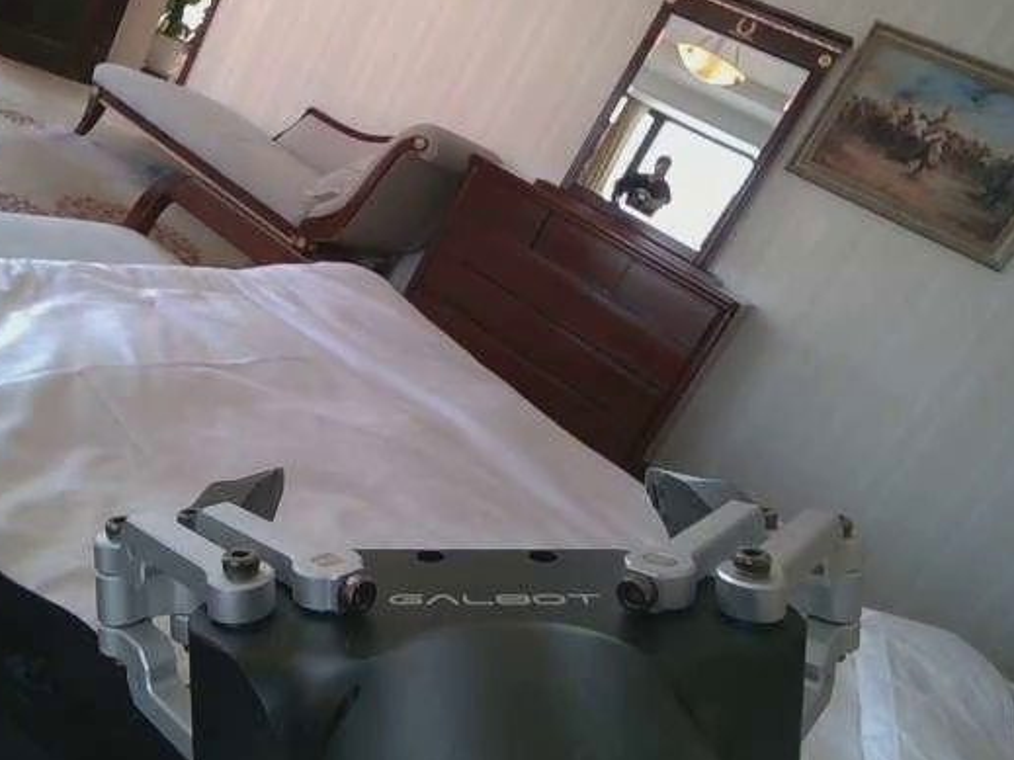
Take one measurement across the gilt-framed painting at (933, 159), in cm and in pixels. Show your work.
Real size ~ 61.1 cm
Edges: (903, 223), (980, 61)
Apparent size = sqrt((980 - 903)**2 + (223 - 61)**2) = 179 px
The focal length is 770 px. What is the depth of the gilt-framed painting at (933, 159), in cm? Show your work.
Depth = focal length * real size / apparent size = 770 * 61.1 / 179 = 262.8 cm
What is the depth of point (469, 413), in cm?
116.7
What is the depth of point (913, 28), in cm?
278.9
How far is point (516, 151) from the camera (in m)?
3.52
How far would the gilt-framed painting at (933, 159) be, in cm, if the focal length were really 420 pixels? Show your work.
Depth = focal length * real size / apparent size = 420 * 61.1 / 179 = 143.4 cm
